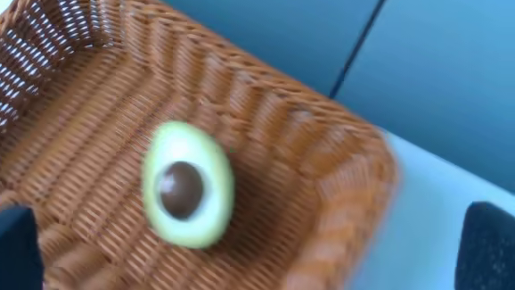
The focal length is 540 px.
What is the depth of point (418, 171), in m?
0.438
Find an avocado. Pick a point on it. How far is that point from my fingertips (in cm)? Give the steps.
Where the fingertips would meet: pixel (243, 217), depth ≈ 12.0 cm
Avocado: pixel (187, 183), depth ≈ 36.1 cm
Ahead = object depth - fingertip depth = 36.1 - 12.0 = 24.1 cm
Right of the fingertips ≈ -3.2 cm
Down from the fingertips ≈ 3.7 cm
Straight-line distance = √(ahead² + right² + down²) = √(24.1² + (-3.2)² + 3.7²) = 24.6 cm
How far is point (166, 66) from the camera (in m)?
0.454
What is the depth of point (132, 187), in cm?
42.7
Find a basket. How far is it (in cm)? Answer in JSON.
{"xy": [319, 135], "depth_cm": 39.4}
